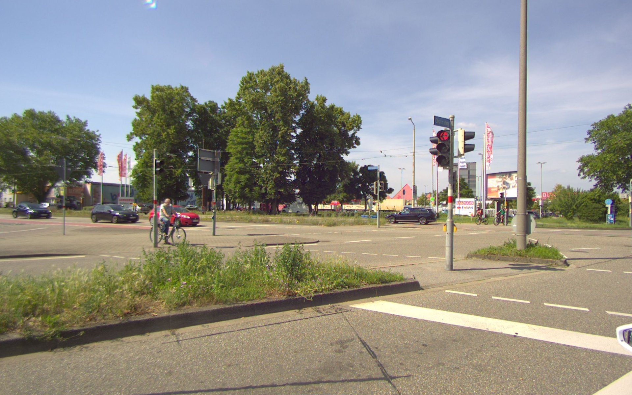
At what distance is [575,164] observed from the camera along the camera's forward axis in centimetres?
3979

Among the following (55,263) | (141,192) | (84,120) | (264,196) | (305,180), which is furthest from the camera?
(84,120)

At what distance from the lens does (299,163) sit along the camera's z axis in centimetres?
5359

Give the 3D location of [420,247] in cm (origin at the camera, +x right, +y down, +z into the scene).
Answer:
(356, 159, 1126)

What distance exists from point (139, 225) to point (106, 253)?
13010mm

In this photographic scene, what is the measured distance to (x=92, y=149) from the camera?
78457 mm

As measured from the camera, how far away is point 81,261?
8.15 m

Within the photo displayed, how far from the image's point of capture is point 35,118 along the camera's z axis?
239 ft

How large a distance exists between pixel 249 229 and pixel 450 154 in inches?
535

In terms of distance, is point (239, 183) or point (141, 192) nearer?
point (239, 183)

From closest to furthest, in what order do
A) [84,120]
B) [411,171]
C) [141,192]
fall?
1. [411,171]
2. [141,192]
3. [84,120]

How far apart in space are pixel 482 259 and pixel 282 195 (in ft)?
140

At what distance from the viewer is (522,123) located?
8.86m

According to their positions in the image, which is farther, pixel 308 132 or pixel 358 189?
pixel 358 189

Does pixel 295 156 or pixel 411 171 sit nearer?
pixel 411 171

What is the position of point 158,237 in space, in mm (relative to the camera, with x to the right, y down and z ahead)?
(-6322, 1431, 12810)

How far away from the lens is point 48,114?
72.3 m

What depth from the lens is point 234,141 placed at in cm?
5334

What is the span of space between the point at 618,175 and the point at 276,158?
42.9 meters

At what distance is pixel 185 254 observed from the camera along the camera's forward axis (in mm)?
9548

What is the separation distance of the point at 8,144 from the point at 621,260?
297ft

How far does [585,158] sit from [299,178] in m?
37.8

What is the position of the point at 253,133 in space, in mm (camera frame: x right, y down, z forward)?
(-9647, -9582, 48345)
